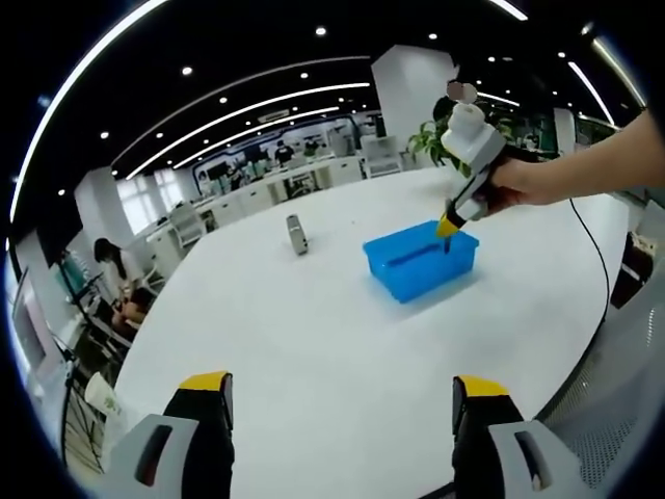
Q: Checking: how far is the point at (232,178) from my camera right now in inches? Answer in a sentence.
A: The camera is 176.0 inches from the point at (232,178).
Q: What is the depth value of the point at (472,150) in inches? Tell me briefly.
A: 7.7 inches from the camera.
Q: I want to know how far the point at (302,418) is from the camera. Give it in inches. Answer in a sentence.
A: I'd estimate 7.7 inches.
